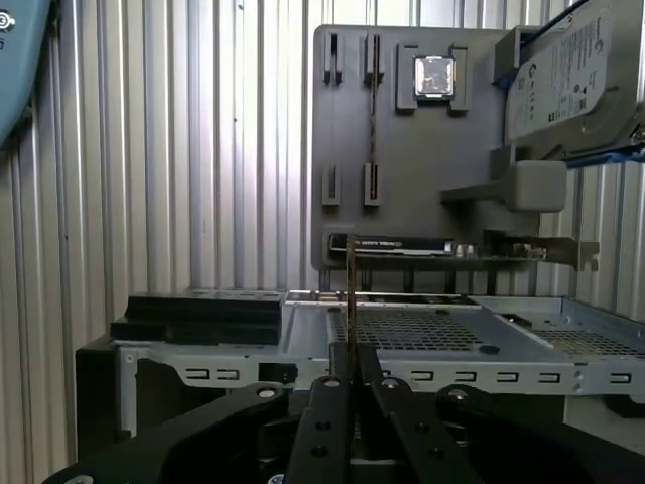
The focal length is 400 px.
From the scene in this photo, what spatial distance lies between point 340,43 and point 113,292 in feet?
0.97

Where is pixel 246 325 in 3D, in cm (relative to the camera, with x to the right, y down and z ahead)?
(-4.3, 4.3, 22.0)

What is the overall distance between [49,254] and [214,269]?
15.0 centimetres

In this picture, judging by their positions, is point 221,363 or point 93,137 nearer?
point 221,363

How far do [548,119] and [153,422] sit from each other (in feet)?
1.07

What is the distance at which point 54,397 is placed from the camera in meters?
0.37

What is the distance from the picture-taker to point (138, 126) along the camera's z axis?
0.35 m

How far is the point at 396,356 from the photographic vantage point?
8.16 inches

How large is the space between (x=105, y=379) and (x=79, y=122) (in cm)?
25.7

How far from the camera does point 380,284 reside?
0.37 metres

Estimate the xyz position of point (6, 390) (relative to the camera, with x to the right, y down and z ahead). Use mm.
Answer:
(-295, 134, 367)

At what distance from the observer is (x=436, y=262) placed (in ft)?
0.98

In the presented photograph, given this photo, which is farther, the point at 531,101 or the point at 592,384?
the point at 531,101

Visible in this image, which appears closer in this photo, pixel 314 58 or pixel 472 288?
pixel 314 58

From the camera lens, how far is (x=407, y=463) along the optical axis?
0.264 feet

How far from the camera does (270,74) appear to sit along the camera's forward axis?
35.2cm

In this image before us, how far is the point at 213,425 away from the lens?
0.10 m
